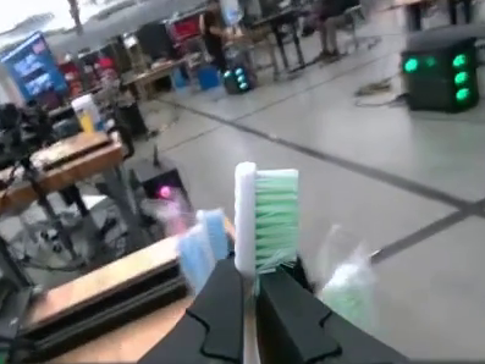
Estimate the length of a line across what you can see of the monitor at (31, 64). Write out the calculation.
Actual size ≈ 39.4 cm
Edges: (19, 44), (48, 92)
Size in the image = sqrt((48 - 19)^2 + (92 - 44)^2) = 56 px
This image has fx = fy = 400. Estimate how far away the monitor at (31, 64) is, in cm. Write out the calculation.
Distance from the camera = focal length * actual size / size in the image = 400 * 39.4 / 56 = 281.4 cm
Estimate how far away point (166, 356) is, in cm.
5.9
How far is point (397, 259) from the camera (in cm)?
172.9
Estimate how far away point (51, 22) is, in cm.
473.3
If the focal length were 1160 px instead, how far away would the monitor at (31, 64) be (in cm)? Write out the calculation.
Distance from the camera = focal length * actual size / size in the image = 1160 * 39.4 / 56 = 816.1 cm
